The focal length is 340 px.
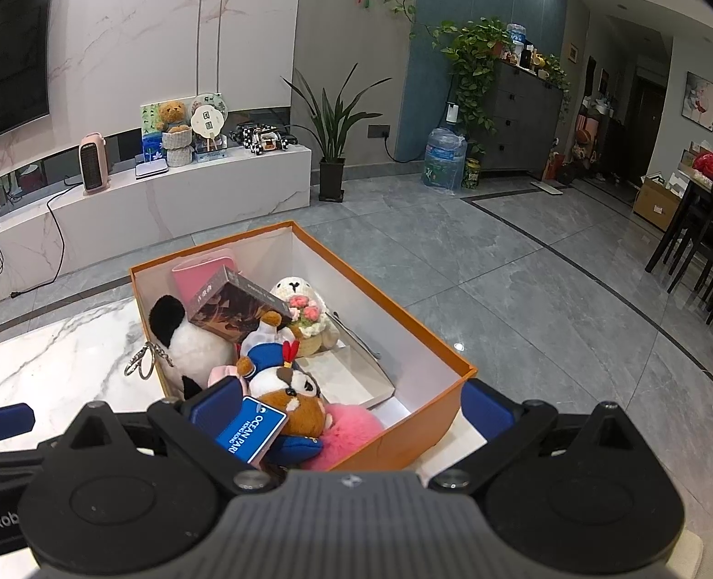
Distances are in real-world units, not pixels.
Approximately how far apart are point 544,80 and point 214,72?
2466mm

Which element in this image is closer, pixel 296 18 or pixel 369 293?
pixel 369 293

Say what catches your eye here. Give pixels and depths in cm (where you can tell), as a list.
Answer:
- grey tiled floor (496, 266): 143.1 cm
- water jug (444, 159)
- panda plush (195, 344): 27.2 cm
- orange box (405, 444): 24.4 cm
- blue Ocean Park tag (254, 430): 20.8 cm
- crochet doll (305, 312): 34.1 cm

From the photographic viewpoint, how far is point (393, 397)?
0.356 meters

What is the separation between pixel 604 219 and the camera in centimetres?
236.1

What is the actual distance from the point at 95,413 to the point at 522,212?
2.378m

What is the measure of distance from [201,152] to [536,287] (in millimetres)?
1569

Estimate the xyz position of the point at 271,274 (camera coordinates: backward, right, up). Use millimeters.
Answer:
(-449, -114, 20)

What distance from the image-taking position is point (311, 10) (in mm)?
1320

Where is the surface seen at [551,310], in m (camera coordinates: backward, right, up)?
(-1.208, 0.778, -0.079)

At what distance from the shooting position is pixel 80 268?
1.135 metres

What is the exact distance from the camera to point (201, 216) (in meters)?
1.404

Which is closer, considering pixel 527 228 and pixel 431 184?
pixel 527 228

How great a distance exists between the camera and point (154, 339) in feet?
0.811

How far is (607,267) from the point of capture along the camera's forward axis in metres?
1.603

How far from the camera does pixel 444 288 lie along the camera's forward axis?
4.126 ft

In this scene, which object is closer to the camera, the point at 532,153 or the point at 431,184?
the point at 431,184

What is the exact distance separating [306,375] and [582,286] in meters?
1.588
